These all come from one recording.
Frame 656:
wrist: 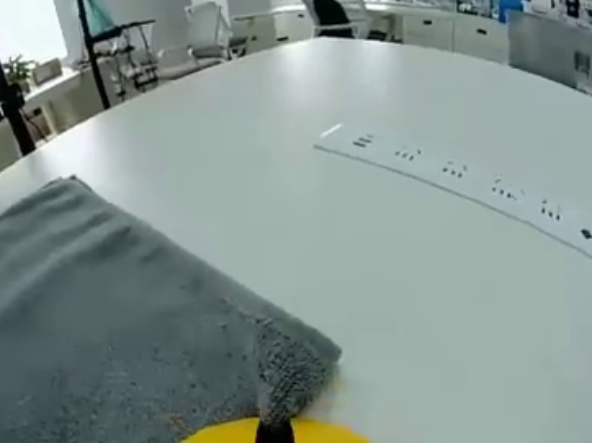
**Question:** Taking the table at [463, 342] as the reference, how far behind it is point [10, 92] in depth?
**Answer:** ~15.1 inches.

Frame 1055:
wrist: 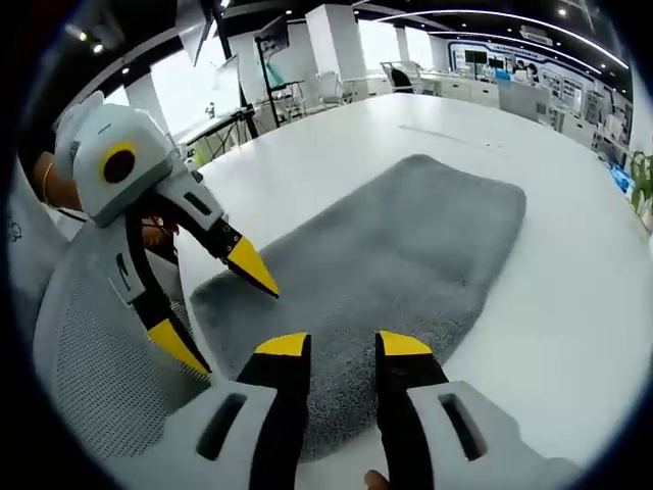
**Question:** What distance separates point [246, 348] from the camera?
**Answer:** ~5.7 inches.

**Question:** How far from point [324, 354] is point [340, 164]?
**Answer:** ~12.4 inches.

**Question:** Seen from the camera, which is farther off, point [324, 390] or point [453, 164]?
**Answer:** Point [453, 164].

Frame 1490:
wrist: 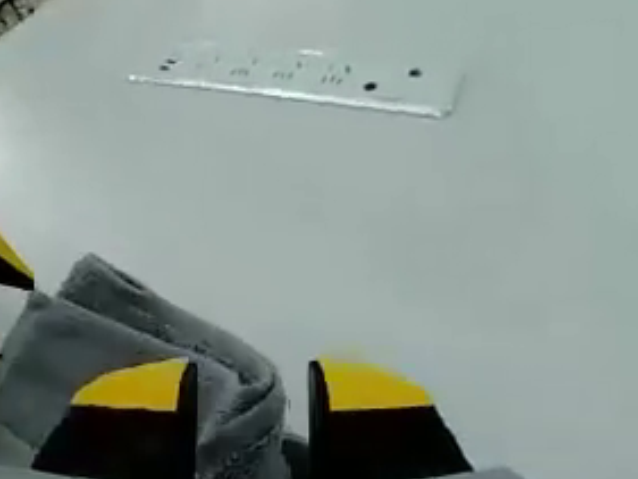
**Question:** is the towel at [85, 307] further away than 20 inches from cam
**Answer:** No.

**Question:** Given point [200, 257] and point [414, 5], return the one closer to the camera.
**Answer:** Point [200, 257].

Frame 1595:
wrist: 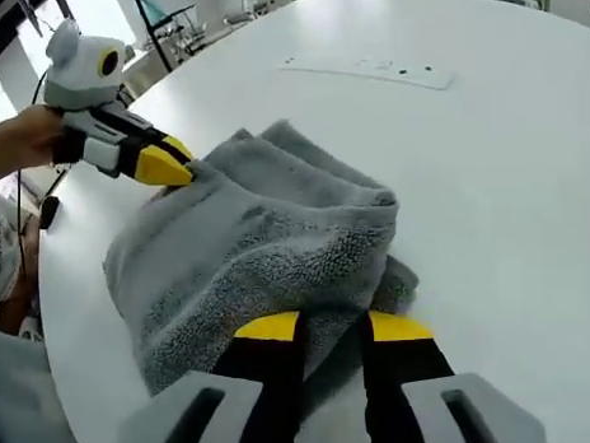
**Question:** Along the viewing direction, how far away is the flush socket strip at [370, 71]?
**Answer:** ~11.4 inches.

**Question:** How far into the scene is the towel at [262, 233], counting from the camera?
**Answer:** ~5.3 inches.

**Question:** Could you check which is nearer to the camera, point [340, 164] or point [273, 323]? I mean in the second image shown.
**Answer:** Point [273, 323].

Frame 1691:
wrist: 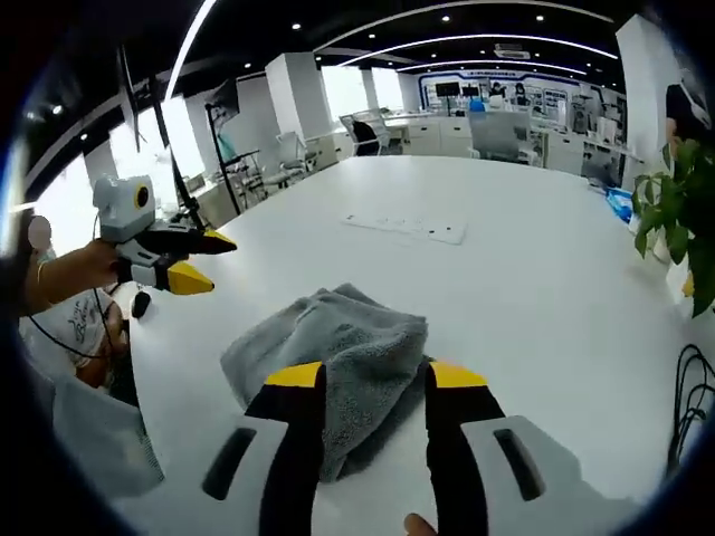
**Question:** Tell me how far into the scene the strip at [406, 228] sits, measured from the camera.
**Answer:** ~18.0 inches.

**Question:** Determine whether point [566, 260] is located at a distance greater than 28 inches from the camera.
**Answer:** No.

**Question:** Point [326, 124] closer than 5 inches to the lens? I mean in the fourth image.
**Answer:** No.

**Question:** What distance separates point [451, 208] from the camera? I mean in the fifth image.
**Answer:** ~19.5 inches.

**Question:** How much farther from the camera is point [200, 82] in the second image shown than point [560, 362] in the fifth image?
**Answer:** 105.2 inches.

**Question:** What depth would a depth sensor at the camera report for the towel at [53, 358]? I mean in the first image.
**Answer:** ~5.4 inches.

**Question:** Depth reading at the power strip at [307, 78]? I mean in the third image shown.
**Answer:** ~13.6 inches.

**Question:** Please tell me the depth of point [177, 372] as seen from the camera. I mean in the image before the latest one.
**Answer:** ~4.2 inches.

